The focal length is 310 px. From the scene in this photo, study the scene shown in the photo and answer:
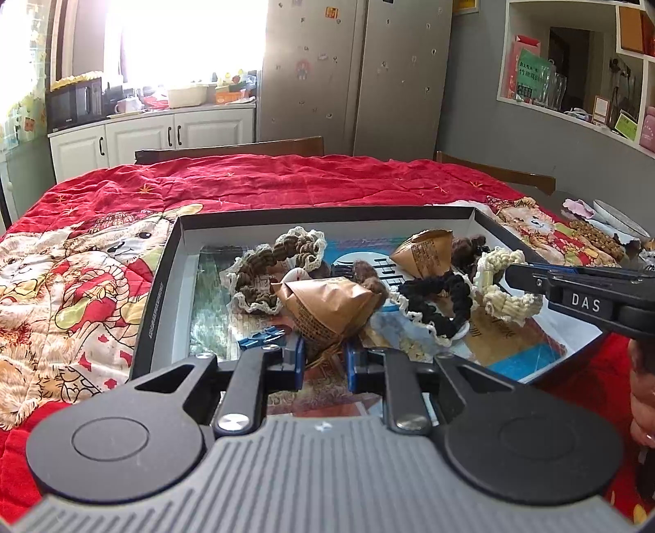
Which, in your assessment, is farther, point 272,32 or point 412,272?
point 272,32

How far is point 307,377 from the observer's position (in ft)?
0.535

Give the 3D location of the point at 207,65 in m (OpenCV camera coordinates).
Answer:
(-0.791, -1.322, 1.652)

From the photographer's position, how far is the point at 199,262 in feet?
0.792

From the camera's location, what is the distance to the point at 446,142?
4.863 ft

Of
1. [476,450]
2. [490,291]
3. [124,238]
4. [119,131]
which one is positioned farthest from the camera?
[119,131]

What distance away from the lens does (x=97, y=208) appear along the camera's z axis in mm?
332

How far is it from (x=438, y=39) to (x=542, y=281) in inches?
61.65

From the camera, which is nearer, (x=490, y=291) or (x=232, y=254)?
(x=490, y=291)

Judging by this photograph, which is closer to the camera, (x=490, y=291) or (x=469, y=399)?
(x=469, y=399)

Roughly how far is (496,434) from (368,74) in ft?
4.868

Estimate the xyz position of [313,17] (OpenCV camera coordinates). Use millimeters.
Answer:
(-46, -1055, 1016)

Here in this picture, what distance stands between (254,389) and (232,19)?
228.2cm

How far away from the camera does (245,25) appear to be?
1.559 m

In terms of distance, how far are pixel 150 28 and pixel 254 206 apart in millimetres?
2168

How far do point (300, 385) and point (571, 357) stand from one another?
162 mm

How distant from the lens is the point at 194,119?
145.5 cm

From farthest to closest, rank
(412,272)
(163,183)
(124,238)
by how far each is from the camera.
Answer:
(163,183)
(124,238)
(412,272)

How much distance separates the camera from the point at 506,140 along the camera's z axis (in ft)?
3.564

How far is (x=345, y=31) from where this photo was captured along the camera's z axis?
1.080 meters

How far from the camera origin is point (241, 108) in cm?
149.4

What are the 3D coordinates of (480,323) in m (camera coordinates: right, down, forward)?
(0.120, 0.049, 0.209)

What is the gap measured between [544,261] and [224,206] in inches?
14.22
